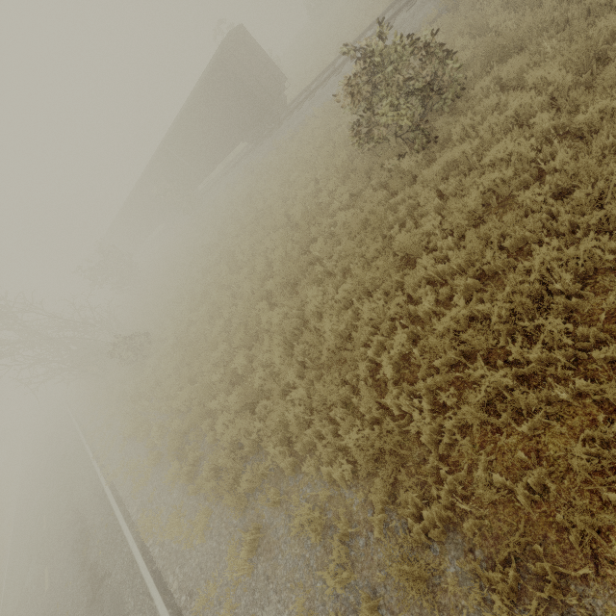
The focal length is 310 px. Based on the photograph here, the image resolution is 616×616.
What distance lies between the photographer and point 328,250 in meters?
9.22

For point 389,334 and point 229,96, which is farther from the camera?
point 229,96

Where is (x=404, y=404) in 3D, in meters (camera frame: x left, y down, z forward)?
(-1.58, 1.58, 5.03)

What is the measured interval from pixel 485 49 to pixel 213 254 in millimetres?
14336

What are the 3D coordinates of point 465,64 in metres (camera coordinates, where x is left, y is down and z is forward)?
(-4.39, -6.81, 8.59)

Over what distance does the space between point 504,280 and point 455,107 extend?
5.75 m

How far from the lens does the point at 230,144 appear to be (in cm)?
2148

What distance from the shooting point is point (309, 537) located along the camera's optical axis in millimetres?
5266

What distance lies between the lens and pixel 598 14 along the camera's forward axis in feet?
20.5

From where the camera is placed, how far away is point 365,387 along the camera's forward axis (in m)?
5.85

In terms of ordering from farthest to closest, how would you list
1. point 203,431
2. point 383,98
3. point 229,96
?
point 229,96 → point 203,431 → point 383,98

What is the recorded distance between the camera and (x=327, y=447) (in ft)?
18.9

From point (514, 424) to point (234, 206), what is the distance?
1828cm

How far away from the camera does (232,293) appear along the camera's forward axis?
1340 centimetres

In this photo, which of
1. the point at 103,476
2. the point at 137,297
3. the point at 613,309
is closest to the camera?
the point at 613,309

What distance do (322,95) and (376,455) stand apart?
59.5ft

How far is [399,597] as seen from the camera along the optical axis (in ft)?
13.0

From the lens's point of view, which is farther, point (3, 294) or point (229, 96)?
point (3, 294)

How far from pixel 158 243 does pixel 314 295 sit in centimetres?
3346

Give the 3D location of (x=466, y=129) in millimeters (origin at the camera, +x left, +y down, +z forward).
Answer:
(-3604, -4065, 7012)

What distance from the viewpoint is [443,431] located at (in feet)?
15.6

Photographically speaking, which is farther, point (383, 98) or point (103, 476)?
point (103, 476)
